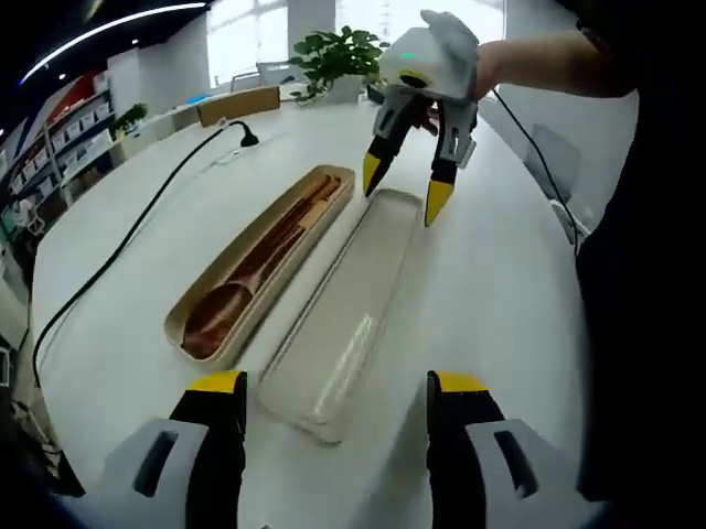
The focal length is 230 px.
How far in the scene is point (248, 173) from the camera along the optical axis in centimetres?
29.7

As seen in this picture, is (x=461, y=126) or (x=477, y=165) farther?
(x=477, y=165)

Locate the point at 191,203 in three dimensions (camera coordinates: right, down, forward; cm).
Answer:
(-19.7, -8.2, 24.9)

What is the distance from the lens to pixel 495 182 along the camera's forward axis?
0.33 metres

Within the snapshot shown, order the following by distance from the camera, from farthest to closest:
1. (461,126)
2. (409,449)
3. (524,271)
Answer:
(524,271)
(461,126)
(409,449)

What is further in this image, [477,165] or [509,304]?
[477,165]

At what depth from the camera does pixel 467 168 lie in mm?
348

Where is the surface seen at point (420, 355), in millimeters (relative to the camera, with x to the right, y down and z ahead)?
(50, 57, 135)

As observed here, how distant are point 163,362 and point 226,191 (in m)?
0.22

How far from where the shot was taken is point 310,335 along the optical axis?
14.2 centimetres

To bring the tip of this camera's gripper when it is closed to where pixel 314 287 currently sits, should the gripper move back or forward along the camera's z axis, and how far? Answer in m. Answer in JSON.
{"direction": "forward", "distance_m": 0.044}

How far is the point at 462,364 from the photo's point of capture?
129 millimetres

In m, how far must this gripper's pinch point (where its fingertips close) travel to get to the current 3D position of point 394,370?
0.04

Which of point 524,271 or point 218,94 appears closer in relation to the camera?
point 524,271

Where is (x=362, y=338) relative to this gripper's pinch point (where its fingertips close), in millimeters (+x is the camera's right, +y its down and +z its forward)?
(15, -5, 18)

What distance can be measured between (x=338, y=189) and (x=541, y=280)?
24.7cm

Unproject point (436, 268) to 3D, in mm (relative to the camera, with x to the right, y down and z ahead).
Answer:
(78, 2, 185)

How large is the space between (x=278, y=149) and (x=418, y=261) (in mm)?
318

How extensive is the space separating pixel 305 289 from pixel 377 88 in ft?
3.31

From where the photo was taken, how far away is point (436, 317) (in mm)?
153

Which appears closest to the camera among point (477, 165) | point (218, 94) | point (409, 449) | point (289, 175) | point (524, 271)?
point (409, 449)

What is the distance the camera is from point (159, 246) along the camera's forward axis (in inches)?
7.69

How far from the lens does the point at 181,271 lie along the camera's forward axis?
17.4 cm

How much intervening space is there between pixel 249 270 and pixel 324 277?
0.185 ft

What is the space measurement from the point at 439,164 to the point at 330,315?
0.16m

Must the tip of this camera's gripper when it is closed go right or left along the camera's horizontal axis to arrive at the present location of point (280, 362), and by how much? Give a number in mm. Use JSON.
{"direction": "left", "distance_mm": 35}

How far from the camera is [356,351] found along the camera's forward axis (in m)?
0.14
